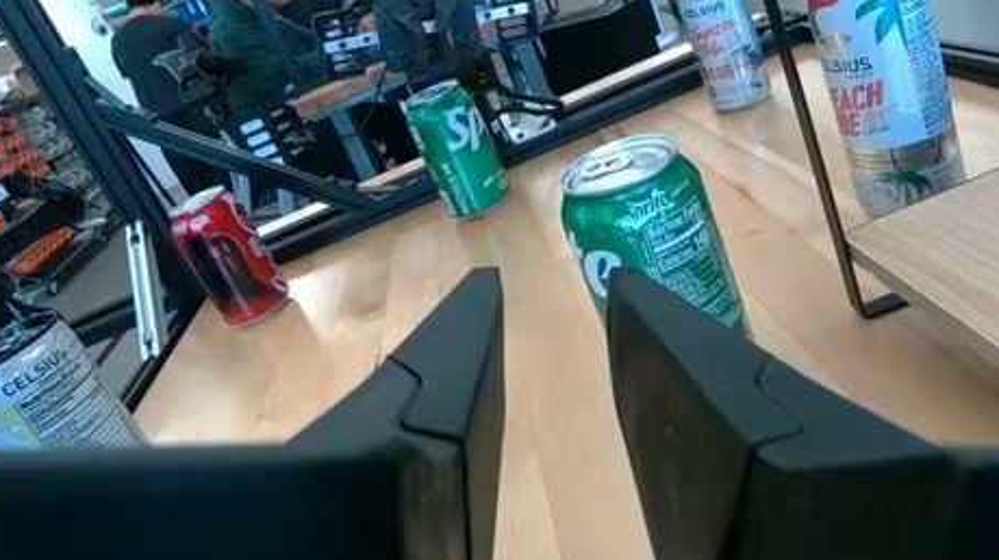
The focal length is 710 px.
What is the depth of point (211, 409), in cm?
53.3
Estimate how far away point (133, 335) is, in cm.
74.1
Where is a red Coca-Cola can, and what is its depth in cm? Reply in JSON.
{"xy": [213, 226], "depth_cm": 61.8}
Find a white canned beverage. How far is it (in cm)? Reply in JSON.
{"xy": [715, 9], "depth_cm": 61.5}
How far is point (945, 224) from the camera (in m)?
0.31
